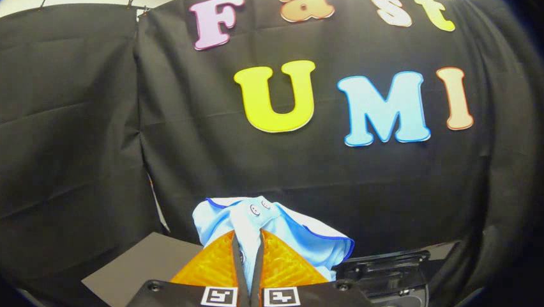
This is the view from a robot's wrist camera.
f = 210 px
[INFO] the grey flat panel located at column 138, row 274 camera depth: 33.8 cm
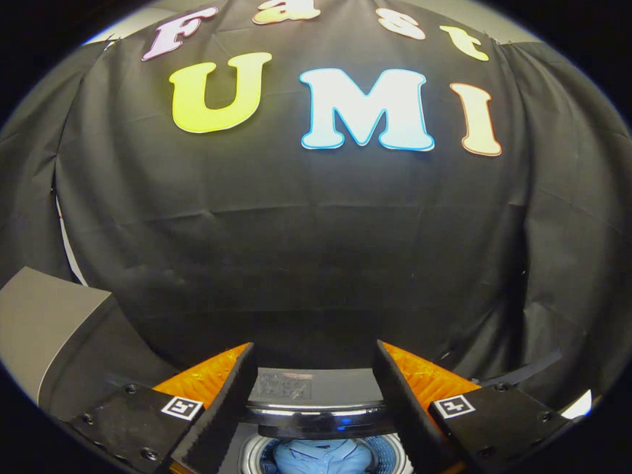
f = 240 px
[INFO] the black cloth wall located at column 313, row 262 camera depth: 68.2 cm
